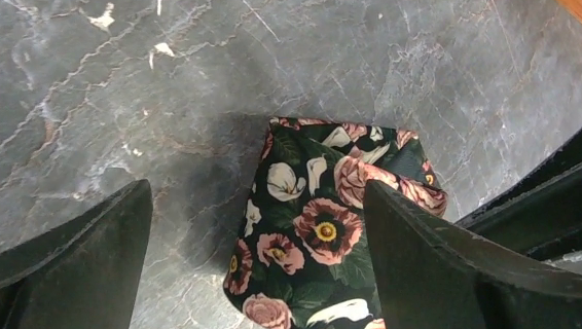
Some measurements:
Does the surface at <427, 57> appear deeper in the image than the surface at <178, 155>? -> yes
